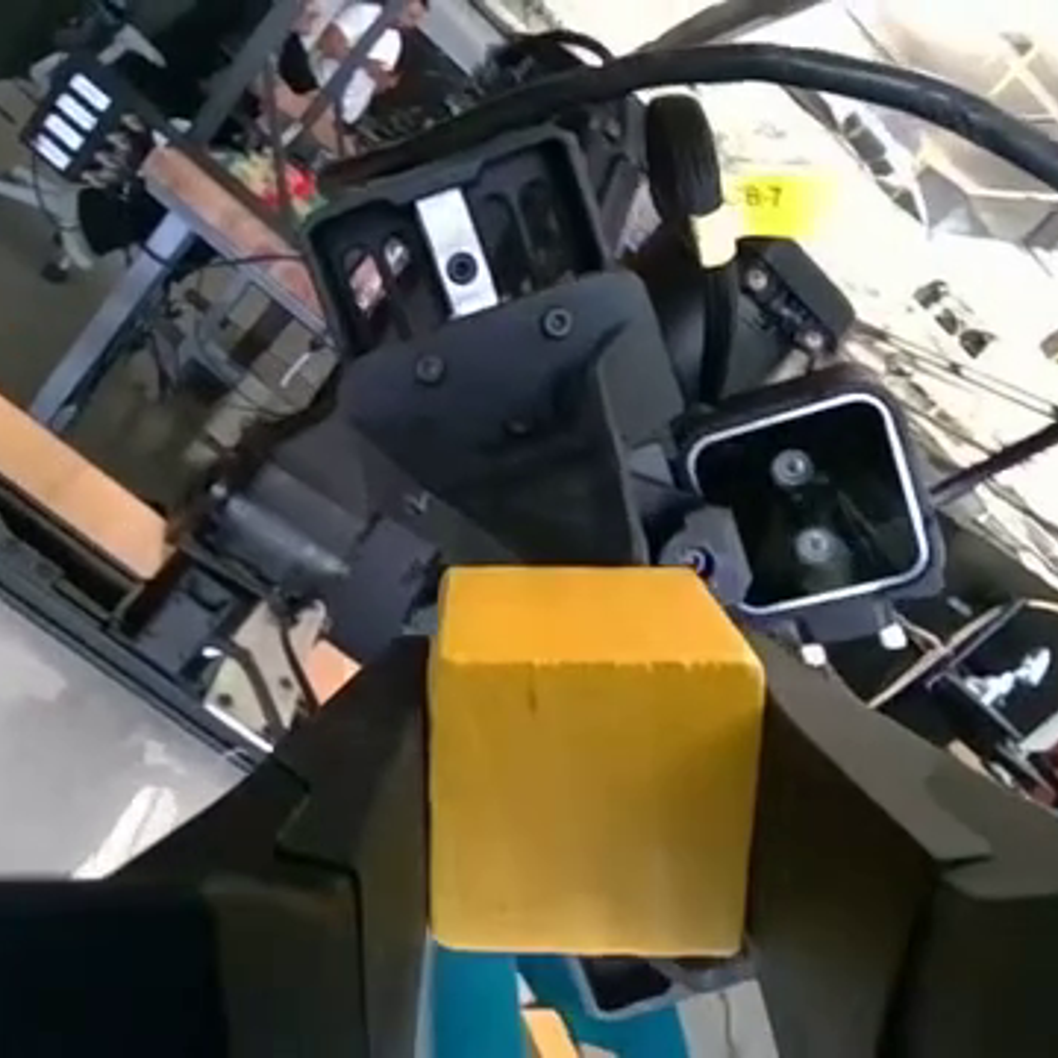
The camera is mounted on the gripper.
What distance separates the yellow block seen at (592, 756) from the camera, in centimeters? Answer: 8.5 cm
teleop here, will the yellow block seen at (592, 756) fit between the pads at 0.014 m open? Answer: no
